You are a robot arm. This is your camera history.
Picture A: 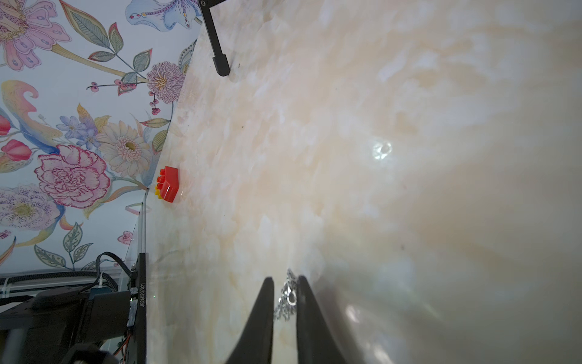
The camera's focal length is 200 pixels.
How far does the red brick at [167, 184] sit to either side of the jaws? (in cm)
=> Left by 18.4 cm.
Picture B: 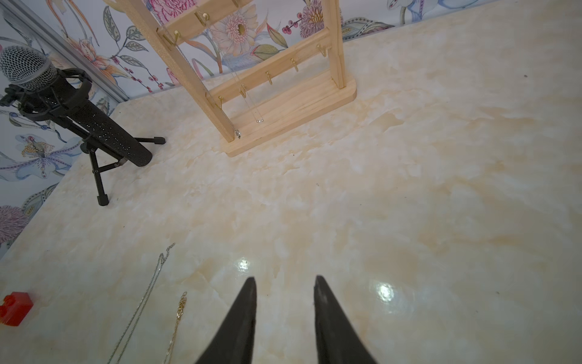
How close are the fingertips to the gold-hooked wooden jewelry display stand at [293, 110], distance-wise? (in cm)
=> About 29.3 cm.
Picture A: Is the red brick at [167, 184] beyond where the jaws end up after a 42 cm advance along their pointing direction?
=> No.
